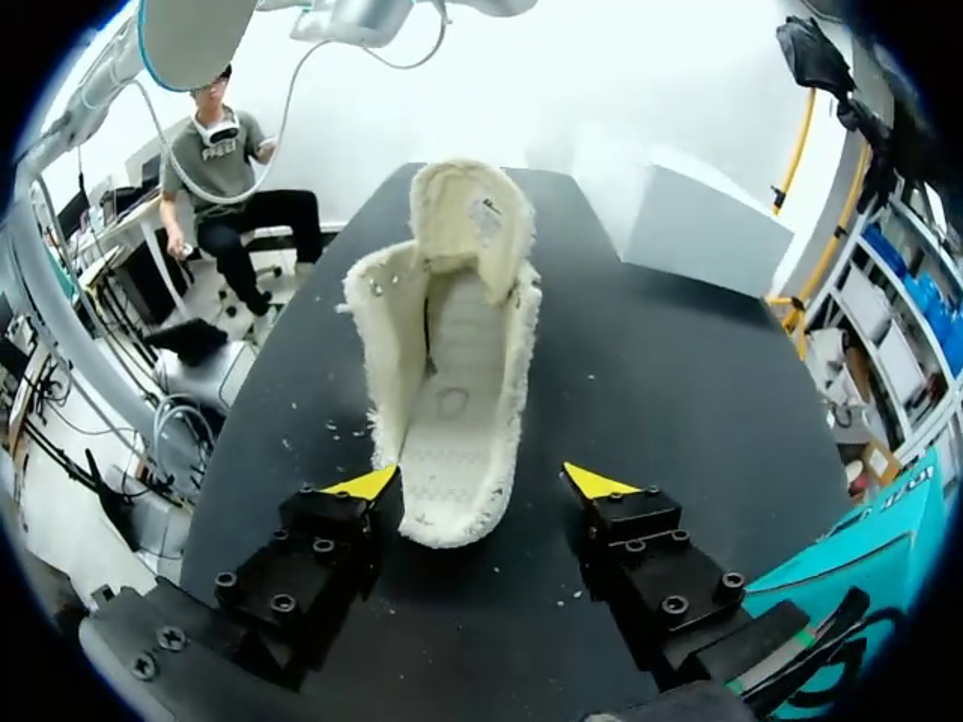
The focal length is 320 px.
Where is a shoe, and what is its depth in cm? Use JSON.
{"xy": [450, 345], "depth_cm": 24.4}
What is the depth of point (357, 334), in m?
0.255
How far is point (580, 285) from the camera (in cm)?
32.9
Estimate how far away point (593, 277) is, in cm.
34.3
